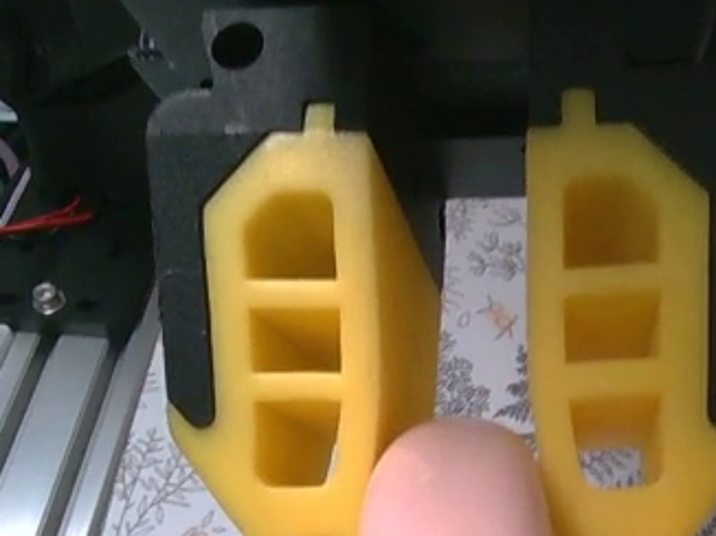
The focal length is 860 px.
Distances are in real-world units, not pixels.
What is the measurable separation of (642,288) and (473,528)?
0.03m

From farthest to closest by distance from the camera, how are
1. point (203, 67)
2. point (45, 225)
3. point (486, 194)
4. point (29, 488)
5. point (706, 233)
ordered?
point (45, 225)
point (29, 488)
point (486, 194)
point (203, 67)
point (706, 233)

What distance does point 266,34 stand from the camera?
0.10 m

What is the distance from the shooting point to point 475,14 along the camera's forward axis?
0.11m

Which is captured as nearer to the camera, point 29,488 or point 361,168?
point 361,168

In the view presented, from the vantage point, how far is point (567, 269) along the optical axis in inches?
3.66

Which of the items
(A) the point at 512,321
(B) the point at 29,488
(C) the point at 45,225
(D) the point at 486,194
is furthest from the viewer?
(C) the point at 45,225

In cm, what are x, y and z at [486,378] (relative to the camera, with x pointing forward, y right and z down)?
(36.6, 5.6, 4.8)

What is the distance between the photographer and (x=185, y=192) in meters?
0.10

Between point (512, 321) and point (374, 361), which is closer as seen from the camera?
point (374, 361)

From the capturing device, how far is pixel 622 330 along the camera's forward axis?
0.10 m

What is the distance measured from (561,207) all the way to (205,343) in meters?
0.04

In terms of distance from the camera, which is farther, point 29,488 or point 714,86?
point 29,488

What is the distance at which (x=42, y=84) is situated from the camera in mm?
374

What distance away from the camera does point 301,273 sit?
0.11 m

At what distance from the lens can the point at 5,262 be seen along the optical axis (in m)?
0.41

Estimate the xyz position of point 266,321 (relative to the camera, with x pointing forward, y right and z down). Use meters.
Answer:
(0.101, -0.010, 0.006)

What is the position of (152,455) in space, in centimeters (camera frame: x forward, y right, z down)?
(34.7, -8.0, 7.5)

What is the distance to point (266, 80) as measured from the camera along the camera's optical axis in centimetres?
10.2

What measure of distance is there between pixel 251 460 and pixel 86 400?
0.940ft

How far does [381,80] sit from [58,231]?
34.1 centimetres

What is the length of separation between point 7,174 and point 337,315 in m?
0.42

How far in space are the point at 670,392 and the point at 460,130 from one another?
0.06 meters
